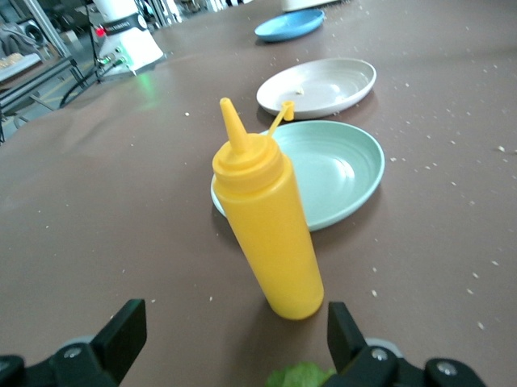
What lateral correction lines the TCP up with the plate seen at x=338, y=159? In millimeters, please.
108 millimeters to the right, more or less.
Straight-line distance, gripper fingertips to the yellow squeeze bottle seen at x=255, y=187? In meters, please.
roughly 0.064 meters
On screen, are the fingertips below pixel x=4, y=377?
No.
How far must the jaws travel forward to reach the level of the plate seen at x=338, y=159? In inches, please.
Roughly 9.0 inches ahead of the tips.
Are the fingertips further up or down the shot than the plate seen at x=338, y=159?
In the shot, the fingertips appear further down.
